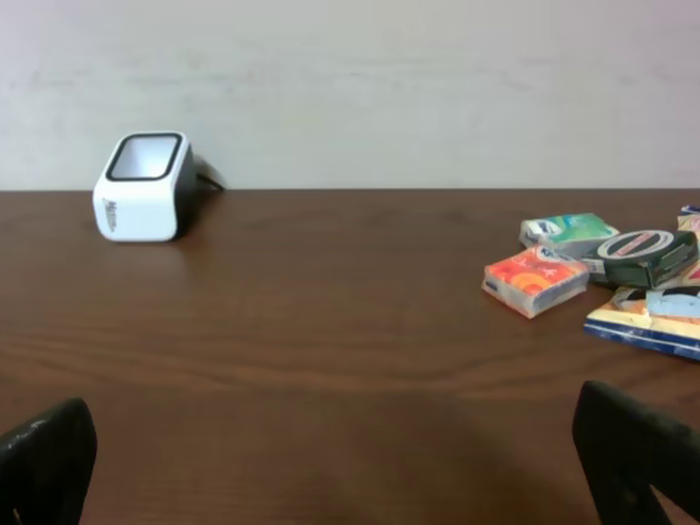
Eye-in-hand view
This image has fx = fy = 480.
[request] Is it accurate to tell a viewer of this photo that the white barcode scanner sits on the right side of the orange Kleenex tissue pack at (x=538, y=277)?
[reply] no
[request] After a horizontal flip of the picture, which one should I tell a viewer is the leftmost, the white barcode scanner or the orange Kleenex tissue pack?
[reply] the orange Kleenex tissue pack
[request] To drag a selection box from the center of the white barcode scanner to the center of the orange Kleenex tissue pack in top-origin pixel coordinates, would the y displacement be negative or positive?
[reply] positive
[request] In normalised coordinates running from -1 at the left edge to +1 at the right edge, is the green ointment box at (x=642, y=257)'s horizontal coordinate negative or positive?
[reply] positive
